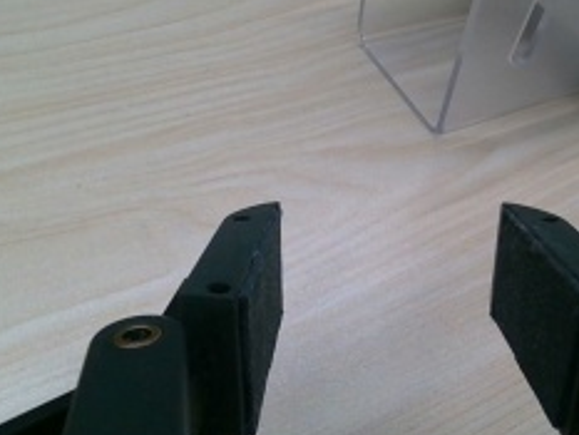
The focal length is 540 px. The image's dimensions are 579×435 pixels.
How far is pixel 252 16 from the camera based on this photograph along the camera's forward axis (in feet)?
0.823

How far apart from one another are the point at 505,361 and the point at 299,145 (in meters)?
0.104

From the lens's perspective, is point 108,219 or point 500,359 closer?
point 500,359

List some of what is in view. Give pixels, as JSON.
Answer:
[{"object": "clear plastic stand", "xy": [475, 55]}]

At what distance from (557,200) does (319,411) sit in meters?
0.115

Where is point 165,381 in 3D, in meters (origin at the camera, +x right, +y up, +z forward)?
(-0.015, -0.020, 0.065)

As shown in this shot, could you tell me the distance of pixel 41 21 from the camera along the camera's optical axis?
244 millimetres

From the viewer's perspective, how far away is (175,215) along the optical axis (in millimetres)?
180

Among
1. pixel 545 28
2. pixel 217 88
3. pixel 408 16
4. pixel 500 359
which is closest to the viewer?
pixel 500 359

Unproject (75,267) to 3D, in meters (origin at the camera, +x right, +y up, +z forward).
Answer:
(-0.063, -0.015, 0.168)

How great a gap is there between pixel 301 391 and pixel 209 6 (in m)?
0.185

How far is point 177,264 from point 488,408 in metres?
0.100

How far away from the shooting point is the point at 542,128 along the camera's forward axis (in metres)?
0.209

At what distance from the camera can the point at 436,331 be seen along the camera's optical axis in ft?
0.504

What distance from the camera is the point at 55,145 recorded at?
7.85 inches

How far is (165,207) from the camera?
18.2 cm

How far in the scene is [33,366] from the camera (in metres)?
0.149

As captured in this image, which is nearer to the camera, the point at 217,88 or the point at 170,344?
the point at 170,344
